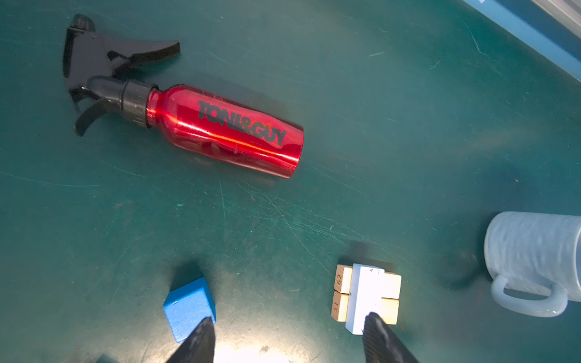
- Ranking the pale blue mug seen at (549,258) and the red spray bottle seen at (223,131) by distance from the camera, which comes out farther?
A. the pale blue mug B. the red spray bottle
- A
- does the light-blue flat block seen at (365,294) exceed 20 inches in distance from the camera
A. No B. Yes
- A
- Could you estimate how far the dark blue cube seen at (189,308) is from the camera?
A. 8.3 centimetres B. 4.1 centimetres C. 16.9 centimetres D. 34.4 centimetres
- C
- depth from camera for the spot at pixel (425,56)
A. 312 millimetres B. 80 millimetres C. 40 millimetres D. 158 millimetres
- A
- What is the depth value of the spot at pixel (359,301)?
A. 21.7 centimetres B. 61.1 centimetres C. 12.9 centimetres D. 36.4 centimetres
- A
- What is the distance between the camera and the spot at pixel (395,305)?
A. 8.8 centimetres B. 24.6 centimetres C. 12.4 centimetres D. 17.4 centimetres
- B
